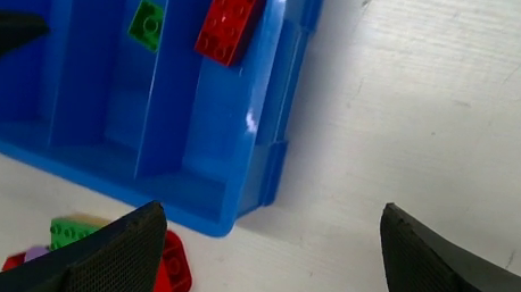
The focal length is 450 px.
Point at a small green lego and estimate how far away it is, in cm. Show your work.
Pixel: (147, 25)
Opposite edges: (141, 43), (156, 5)
Apparent size = sqrt((156 - 141)^2 + (43 - 5)^2) = 41 px
True size: about 3.2 cm
Distance = focal length * true size / apparent size = 450 * 3.2 / 41 = 35.1 cm
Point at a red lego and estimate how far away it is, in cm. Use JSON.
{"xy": [238, 3], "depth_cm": 31.5}
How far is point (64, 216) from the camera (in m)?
0.426
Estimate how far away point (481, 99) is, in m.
0.292
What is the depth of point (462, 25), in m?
0.292
